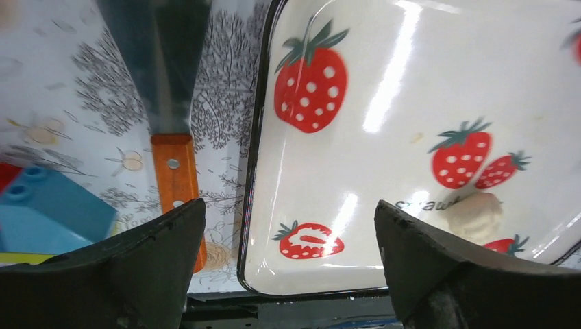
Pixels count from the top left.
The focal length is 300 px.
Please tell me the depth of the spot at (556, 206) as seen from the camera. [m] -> 0.278 m
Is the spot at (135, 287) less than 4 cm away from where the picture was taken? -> nope
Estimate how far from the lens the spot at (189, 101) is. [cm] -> 16.2 cm
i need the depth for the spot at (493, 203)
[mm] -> 226 mm
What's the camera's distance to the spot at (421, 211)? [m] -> 0.249 m
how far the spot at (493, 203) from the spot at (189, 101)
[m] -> 0.231 m
